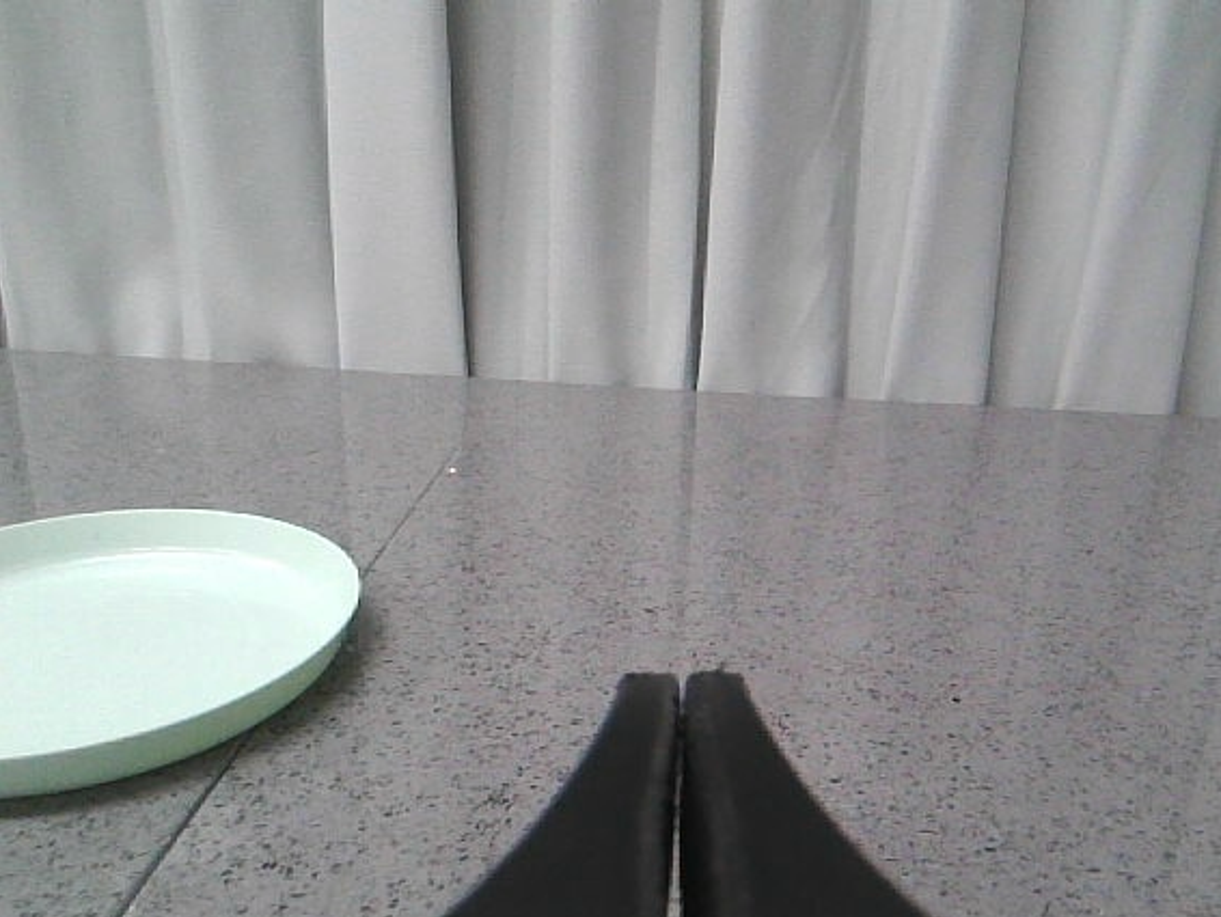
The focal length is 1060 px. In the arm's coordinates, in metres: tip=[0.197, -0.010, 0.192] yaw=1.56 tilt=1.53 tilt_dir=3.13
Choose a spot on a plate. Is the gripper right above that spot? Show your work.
Plate: pixel (147, 635)
Going straight down, the gripper lands: below the image
Gap right in the image ≈ -0.155 m
Gap up in the image ≈ 0.177 m
Image right, in the arm's axes = (cos(yaw), sin(yaw)) = (cos(1.56), sin(1.56)) = (0.011, 1.000)
Image up, in the arm's axes = (-sin(yaw), cos(yaw)) = (-1.000, 0.011)
Move = gap right · image right + gap up · image up = -0.155 · (0.011, 1.000) + 0.177 · (-1.000, 0.011) = (-0.179, -0.153) m
New position = tip + move = (0.197, -0.010) + (-0.179, -0.153) = (0.018, -0.163) m
Length of the move = √((-0.179)² + (-0.153)²) = 0.235 m
Lined up (within 0.02 m)? 0.235 ≥ 0.02, so no
